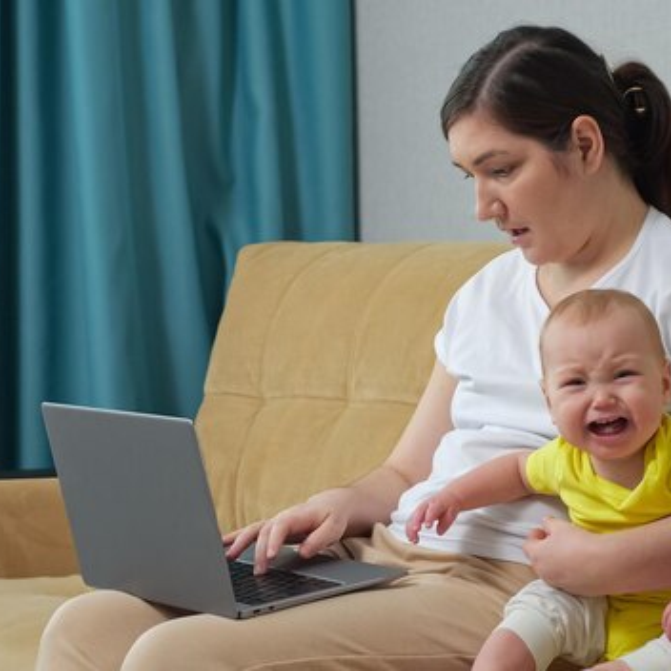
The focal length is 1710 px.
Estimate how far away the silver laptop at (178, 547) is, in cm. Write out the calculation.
Opposite edges: (66, 518), (403, 568)
Physical size: about 34.7 cm
Apparent size = sqrt((403 - 66)^2 + (568 - 518)^2) = 341 px
Depth = focal length * physical size / apparent size = 1710 * 34.7 / 341 = 174.0 cm
